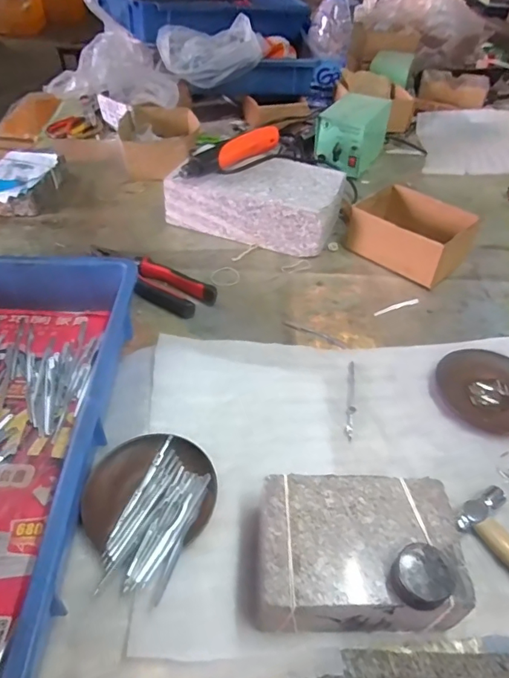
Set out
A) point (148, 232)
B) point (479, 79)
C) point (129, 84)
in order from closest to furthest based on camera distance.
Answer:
1. point (148, 232)
2. point (129, 84)
3. point (479, 79)

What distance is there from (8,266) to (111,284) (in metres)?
0.12

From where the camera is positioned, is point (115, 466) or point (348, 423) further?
point (348, 423)

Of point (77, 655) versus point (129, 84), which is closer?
point (77, 655)

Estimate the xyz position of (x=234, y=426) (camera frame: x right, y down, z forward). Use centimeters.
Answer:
(-2.0, 8.9, 48.4)

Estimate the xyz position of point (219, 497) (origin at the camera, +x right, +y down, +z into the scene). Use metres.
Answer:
(-0.031, 0.142, 0.432)

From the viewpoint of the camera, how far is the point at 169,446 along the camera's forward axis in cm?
45.3

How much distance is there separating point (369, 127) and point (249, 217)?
1.107 ft

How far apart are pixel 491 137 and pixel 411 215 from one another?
54.1 cm

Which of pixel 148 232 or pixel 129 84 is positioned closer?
pixel 148 232

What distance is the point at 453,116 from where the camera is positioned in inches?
43.81

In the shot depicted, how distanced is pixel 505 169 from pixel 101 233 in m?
0.76

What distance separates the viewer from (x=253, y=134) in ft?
2.45

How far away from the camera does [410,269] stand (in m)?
0.67

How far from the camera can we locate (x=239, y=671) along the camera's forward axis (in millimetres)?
340

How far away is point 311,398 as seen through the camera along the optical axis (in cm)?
52.1

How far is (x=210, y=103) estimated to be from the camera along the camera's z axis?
117.2 cm

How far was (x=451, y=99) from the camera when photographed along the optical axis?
119.3 cm

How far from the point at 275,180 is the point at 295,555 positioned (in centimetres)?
54.3

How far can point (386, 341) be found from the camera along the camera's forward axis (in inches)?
23.69

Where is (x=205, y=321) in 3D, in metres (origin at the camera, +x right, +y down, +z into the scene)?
(-0.062, -0.022, 0.612)

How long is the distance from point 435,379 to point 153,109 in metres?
0.71

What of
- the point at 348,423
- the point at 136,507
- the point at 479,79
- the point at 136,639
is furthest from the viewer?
the point at 479,79
